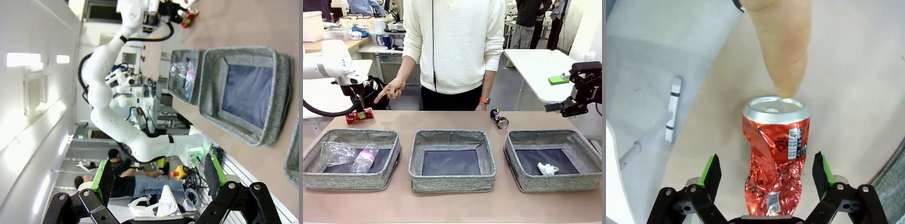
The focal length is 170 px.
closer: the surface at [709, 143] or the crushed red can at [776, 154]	The crushed red can at [776, 154].
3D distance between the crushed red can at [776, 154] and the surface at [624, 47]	133cm.
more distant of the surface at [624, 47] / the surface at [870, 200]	The surface at [624, 47].
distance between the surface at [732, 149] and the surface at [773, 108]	7cm.
